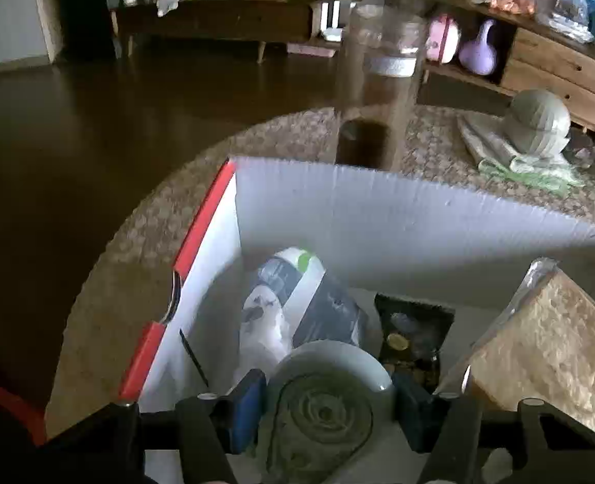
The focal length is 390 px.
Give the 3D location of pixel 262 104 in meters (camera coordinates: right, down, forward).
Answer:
(-0.150, -0.566, 1.517)

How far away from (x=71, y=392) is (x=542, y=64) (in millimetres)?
1730

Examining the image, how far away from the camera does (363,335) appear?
0.23 metres

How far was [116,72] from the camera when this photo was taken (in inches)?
72.58

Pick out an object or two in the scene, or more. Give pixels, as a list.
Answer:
- glass jar [379, 92]

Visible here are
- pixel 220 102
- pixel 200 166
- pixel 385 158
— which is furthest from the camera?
pixel 220 102

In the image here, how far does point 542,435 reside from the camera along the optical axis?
0.06m

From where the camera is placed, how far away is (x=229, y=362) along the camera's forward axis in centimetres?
24.7

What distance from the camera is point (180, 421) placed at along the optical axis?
84 millimetres

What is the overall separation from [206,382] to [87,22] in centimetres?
246.7

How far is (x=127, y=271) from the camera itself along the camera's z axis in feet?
1.00

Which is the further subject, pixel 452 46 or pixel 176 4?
pixel 176 4

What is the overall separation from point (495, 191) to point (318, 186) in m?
0.26

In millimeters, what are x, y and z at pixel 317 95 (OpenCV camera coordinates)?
(75, -628, 1567)

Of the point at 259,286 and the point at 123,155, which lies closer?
the point at 259,286

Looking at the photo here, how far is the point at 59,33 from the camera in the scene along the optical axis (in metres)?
1.99

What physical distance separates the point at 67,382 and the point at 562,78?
5.805 feet

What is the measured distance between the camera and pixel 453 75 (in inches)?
57.18
